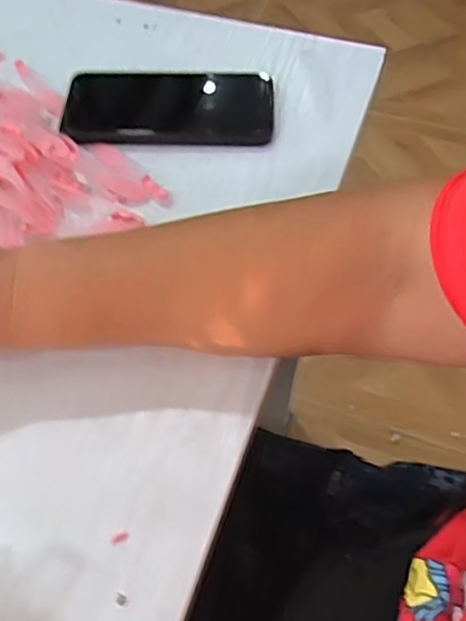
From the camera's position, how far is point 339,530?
0.436 meters

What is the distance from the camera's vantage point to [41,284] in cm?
31.8

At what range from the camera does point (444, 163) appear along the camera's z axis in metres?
1.452

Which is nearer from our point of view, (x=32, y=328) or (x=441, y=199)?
(x=441, y=199)

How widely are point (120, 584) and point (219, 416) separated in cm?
9.6

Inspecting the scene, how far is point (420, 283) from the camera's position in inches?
12.22

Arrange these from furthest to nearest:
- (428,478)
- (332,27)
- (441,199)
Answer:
(332,27)
(428,478)
(441,199)

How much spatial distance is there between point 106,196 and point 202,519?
8.84 inches

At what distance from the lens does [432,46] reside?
157.5 centimetres

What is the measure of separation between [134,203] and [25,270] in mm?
130

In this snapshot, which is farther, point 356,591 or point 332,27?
point 332,27

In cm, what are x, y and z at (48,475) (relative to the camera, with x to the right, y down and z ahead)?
(-9.7, 8.7, 33.1)

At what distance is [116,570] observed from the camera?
0.308 metres

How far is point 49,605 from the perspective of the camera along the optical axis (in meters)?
0.298

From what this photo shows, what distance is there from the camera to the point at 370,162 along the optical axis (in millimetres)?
1416

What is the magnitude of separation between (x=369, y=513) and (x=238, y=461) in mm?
167

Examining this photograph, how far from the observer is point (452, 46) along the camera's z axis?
1.555m

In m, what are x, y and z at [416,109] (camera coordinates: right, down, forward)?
(0.422, -0.468, 1.479)

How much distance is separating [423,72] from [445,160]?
23.3 centimetres

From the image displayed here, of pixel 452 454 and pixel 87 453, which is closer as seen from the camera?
pixel 87 453

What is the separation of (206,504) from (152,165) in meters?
0.243

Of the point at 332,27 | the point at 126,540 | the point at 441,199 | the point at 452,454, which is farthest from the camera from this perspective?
the point at 332,27

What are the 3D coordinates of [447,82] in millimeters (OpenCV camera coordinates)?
(499, -534, 1491)
